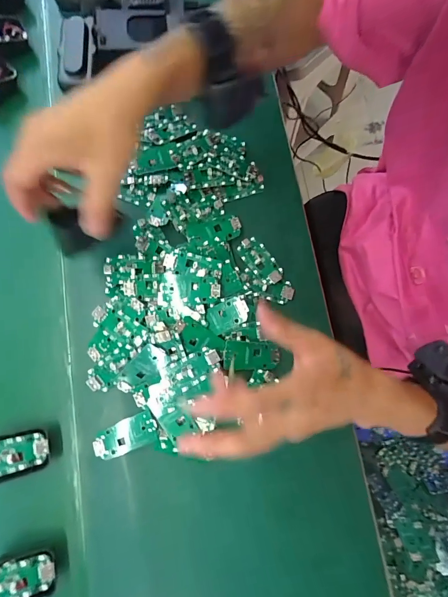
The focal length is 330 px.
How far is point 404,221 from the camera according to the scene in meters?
0.429

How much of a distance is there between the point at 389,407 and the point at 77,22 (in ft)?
1.892

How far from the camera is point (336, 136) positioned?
118.9 centimetres

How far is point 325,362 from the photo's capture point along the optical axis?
0.889ft

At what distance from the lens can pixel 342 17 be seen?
30.3cm

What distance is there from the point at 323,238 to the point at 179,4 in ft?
1.281

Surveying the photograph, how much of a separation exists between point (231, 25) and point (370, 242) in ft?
1.011

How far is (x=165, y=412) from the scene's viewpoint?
0.348 m

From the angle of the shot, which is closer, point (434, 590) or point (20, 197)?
point (20, 197)

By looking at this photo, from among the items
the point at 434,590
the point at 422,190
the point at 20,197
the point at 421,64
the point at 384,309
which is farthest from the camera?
the point at 434,590

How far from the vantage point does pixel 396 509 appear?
66.0cm

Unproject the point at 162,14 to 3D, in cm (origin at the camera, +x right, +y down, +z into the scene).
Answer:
(-7.5, -34.6, 39.7)

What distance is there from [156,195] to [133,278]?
0.366 ft

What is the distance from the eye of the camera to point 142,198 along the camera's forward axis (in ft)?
1.327

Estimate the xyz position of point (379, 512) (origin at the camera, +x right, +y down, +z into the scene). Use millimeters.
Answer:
(303, 418, 658)

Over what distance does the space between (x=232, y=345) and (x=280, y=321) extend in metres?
0.103

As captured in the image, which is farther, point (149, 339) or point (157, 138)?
point (157, 138)

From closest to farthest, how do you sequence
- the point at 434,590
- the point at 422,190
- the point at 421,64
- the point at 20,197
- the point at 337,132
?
the point at 20,197
the point at 421,64
the point at 422,190
the point at 434,590
the point at 337,132

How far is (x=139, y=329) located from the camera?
359 mm

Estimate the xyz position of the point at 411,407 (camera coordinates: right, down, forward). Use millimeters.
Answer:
(164, 96, 294)

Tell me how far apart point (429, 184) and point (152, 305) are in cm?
34.0

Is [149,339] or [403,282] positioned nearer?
[149,339]

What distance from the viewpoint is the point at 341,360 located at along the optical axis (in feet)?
0.907
